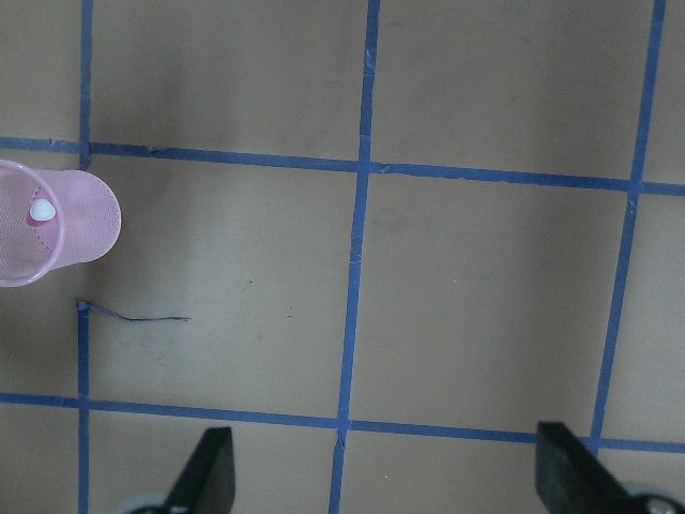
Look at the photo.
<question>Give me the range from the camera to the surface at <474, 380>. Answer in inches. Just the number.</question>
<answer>18</answer>
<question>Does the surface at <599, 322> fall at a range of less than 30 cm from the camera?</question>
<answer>no</answer>
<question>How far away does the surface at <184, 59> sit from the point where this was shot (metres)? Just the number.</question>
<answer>0.43</answer>
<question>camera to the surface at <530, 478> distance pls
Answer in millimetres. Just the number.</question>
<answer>475</answer>
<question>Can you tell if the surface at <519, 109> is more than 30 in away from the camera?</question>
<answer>no</answer>
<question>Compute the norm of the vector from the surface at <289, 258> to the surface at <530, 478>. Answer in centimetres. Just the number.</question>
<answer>31</answer>
